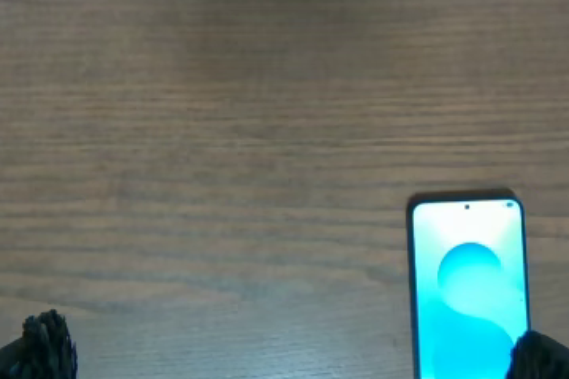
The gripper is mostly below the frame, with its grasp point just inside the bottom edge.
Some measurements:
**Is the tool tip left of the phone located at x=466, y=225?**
yes

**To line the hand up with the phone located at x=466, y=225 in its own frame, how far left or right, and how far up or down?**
4.4 in to the right; 3.8 in down

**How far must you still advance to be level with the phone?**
8.2 in

